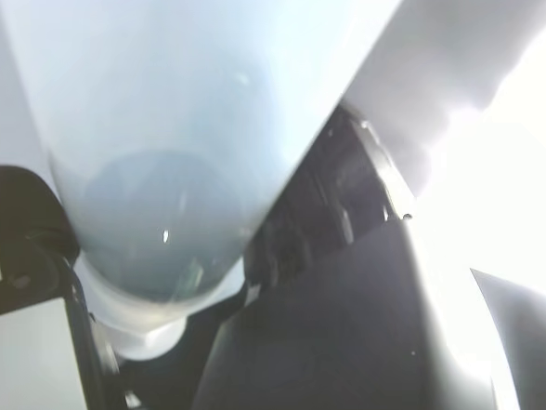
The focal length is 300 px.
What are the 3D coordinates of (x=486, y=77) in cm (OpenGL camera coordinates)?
(17.4, 10.4, -24.3)

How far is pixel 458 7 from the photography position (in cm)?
23.5

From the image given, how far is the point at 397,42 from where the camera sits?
26.1cm

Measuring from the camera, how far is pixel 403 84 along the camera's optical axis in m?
0.269

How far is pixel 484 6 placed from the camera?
226mm

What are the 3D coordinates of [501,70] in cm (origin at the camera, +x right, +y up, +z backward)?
(18.3, 10.8, -23.5)

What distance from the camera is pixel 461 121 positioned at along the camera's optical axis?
26.4 centimetres

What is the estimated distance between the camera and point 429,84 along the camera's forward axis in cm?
26.3

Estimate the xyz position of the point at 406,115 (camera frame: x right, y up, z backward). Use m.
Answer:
(0.122, 0.082, -0.275)

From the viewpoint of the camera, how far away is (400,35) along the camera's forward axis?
0.848 ft

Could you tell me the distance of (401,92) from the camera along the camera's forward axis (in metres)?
0.271

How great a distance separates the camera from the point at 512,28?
221 millimetres
